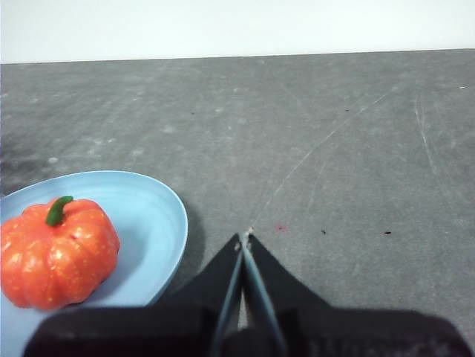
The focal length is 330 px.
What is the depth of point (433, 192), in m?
0.322
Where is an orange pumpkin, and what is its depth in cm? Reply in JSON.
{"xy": [60, 247], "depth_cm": 21.6}
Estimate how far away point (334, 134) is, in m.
0.424
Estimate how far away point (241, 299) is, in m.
0.123
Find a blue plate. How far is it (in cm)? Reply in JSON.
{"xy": [145, 212], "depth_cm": 31.5}
